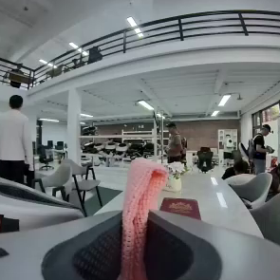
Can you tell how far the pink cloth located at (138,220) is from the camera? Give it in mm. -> Approx. 87 mm.
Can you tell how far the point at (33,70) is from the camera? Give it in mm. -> Approx. 4051 mm.
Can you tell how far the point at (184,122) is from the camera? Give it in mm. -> Approx. 5509 mm.
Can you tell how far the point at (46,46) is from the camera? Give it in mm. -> Approx. 3423 mm.
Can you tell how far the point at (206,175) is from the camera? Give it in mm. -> Approx. 1245 mm.
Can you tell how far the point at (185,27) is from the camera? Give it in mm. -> Approx. 2488 mm.
